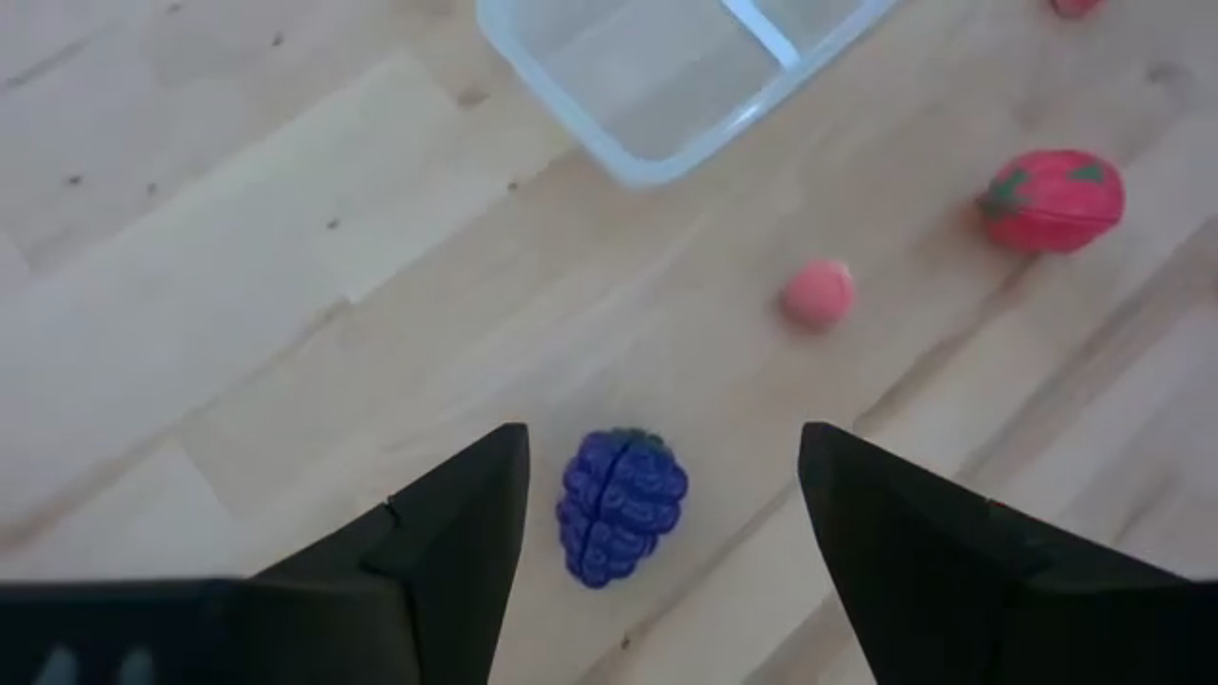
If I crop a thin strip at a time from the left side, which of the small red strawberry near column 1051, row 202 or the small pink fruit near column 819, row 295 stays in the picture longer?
The small red strawberry.
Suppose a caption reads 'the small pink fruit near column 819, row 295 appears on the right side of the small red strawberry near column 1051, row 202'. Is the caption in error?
Yes.
